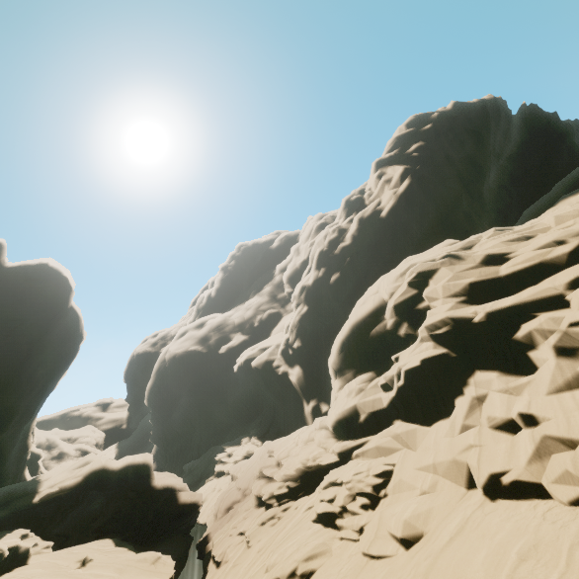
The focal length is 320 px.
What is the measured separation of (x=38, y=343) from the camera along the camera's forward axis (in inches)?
1247

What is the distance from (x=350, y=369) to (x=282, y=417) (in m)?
24.3

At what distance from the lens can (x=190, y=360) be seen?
6610 centimetres

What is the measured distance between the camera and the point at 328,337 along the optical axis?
4324cm

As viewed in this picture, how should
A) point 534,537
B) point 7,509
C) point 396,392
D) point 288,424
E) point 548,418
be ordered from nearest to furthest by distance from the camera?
1. point 534,537
2. point 548,418
3. point 396,392
4. point 7,509
5. point 288,424

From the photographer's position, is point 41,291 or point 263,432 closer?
point 41,291

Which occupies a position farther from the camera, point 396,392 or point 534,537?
point 396,392

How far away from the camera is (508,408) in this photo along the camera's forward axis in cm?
1155

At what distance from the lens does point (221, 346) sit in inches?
2572

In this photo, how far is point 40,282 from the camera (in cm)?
3175

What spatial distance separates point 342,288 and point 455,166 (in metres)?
21.0

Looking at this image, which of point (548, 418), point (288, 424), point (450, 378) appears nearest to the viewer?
point (548, 418)

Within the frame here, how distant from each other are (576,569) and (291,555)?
11088 mm

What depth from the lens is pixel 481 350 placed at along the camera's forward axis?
13.7 metres

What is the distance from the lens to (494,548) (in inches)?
328

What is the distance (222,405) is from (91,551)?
132 ft

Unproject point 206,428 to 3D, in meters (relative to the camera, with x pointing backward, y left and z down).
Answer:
(-59.38, 15.35, 25.94)

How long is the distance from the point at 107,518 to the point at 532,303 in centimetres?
2684

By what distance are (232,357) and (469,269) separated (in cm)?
5116

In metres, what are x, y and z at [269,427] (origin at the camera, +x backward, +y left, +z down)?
(-45.48, 2.86, 19.76)

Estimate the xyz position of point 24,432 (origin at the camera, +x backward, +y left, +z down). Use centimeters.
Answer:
(-3690, 3062, 1651)

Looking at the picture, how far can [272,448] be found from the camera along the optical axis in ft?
84.6

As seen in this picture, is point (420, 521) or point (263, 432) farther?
point (263, 432)
